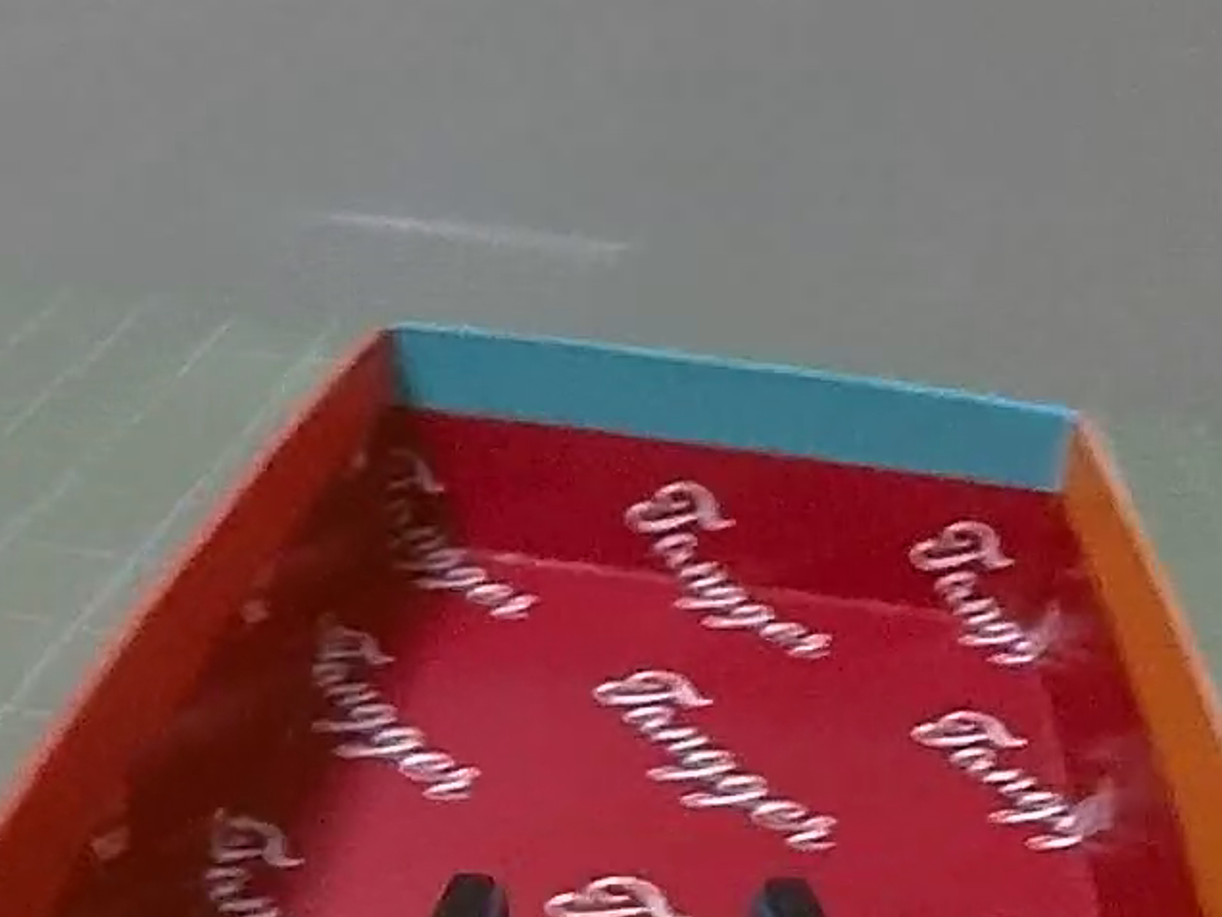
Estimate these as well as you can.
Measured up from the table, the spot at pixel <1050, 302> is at 2.1 cm.
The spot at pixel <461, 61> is 8.3 cm above the table.
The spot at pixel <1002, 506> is 3.3 cm above the table.
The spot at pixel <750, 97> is 8.1 cm above the table.
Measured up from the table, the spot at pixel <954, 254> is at 3.3 cm.
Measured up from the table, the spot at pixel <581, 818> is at 0.0 cm.
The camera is 17.0 cm above the table.
